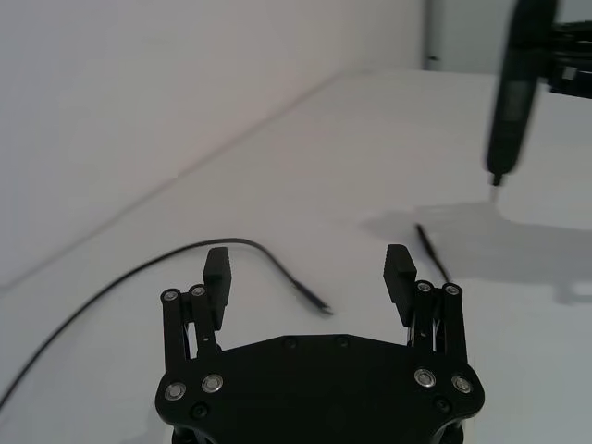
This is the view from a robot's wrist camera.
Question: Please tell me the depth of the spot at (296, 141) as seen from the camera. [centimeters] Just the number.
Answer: 55.9

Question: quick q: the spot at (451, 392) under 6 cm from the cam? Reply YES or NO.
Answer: NO

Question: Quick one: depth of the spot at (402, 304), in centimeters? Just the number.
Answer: 15.1

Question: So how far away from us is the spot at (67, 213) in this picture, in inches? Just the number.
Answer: 16.1

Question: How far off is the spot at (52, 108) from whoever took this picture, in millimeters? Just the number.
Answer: 367

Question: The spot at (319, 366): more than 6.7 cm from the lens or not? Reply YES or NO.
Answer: YES

